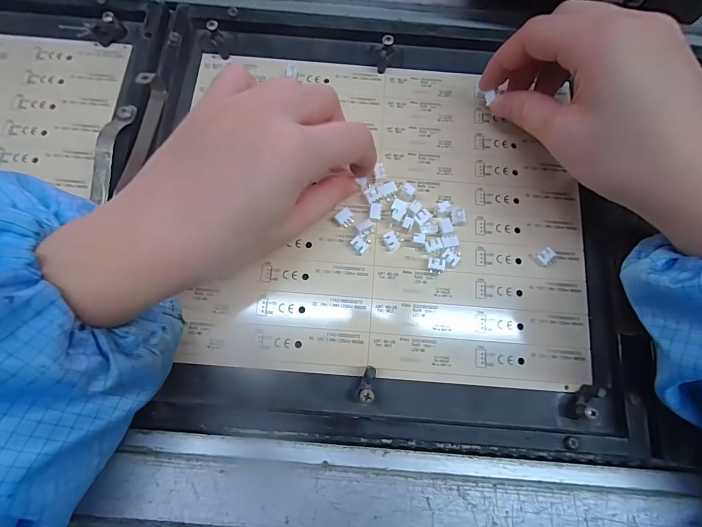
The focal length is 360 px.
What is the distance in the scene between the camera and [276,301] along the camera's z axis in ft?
0.708

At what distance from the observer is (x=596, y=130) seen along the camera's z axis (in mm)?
165

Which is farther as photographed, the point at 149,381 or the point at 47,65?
the point at 47,65

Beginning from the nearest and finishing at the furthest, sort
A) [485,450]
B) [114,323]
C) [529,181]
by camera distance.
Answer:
1. [114,323]
2. [485,450]
3. [529,181]

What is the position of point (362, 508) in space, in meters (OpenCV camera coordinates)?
(0.006, 0.125, 0.183)

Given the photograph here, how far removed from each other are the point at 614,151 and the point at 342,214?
0.139 metres

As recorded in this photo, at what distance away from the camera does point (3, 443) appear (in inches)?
5.07

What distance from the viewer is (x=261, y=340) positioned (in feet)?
0.693

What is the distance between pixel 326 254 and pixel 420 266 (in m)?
0.059

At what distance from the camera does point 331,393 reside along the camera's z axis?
205 mm

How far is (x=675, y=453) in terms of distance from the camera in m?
0.199

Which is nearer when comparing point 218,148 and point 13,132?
point 218,148

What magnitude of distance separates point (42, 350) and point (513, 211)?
246 mm

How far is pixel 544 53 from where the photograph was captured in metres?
0.185

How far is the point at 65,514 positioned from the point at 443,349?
19.3cm

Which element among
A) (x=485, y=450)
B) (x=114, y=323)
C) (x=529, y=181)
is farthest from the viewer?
(x=529, y=181)

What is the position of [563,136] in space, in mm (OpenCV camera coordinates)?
(104, -63, 177)

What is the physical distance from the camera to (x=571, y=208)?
0.233m

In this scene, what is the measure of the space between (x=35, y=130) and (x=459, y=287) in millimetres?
294

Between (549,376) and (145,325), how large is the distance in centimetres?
22.2

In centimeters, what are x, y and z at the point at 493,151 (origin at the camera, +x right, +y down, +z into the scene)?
(9.6, -7.5, 24.2)

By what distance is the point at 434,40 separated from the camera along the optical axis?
0.254 meters

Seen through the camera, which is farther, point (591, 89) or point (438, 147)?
point (438, 147)
